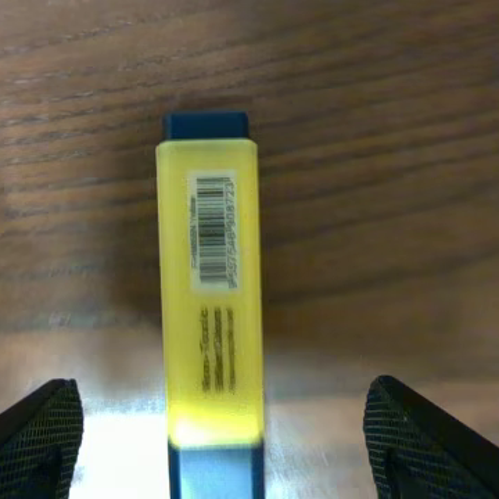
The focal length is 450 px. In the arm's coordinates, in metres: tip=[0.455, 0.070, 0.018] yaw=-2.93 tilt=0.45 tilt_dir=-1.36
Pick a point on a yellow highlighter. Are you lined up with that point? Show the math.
Yellow highlighter: at (208, 205)
Where the gripper would land: (221, 392)
Gap right in the picture ≈ -0.003 m
Gap up in the picture ≈ 0.046 m
Picture right, in the arm's axes = (cos(yaw), sin(yaw)) = (cos(-2.93), sin(-2.93)) = (-0.978, -0.210)
Picture up, in the arm's axes = (-sin(yaw), cos(yaw)) = (0.210, -0.978)
Move = gap right · picture right + gap up · picture up = -0.003 · (-0.978, -0.210) + 0.046 · (0.210, -0.978) = (0.013, -0.044) m
Target = tip + move = (0.455, 0.070) + (0.013, -0.044) = (0.468, 0.026) m
Distance to move = √(0.013² + (-0.044)²) = 0.046 m
Lined up (within 0.02 m)? 0.046 ≥ 0.02, so no
